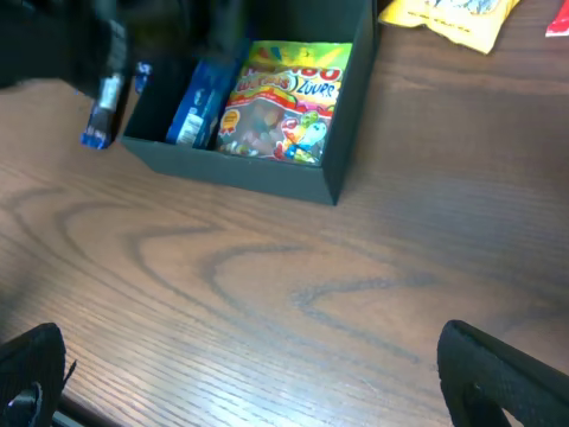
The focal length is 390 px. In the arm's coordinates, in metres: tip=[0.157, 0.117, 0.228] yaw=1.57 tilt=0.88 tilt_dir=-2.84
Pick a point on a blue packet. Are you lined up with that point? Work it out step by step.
Blue packet: pixel (216, 75)
Spot straight below the gripper: (345, 367)
Offset right in the image ≈ -0.104 m
Offset up in the image ≈ 0.284 m
Image right, in the arm's axes = (cos(yaw), sin(yaw)) = (cos(1.57), sin(1.57)) = (0.001, 1.000)
Image up, in the arm's axes = (-sin(yaw), cos(yaw)) = (-1.000, 0.001)
Move = offset right × image right + offset up × image up = -0.104 × (0.001, 1.000) + 0.284 × (-1.000, 0.001) = (-0.284, -0.104) m
Target = tip + move = (0.157, 0.117) + (-0.284, -0.104) = (-0.127, 0.013) m
Length of the move = √((-0.284)² + (-0.104)²) = 0.302 m
Lined up (within 0.02 m)? 0.302 ≥ 0.02, so no
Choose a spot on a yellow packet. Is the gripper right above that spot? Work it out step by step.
Yellow packet: pixel (466, 19)
Spot straight below the gripper: (345, 367)
Offset right in the image ≈ 0.138 m
Offset up in the image ≈ 0.297 m
Image right, in the arm's axes = (cos(yaw), sin(yaw)) = (cos(1.57), sin(1.57)) = (0.001, 1.000)
Image up, in the arm's axes = (-sin(yaw), cos(yaw)) = (-1.000, 0.001)
Move = offset right × image right + offset up × image up = 0.138 × (0.001, 1.000) + 0.297 × (-1.000, 0.001) = (-0.297, 0.138) m
Target = tip + move = (0.157, 0.117) + (-0.297, 0.138) = (-0.140, 0.255) m
Length of the move = √((-0.297)² + 0.138²) = 0.327 m
Lined up (within 0.02 m)? 0.327 ≥ 0.02, so no
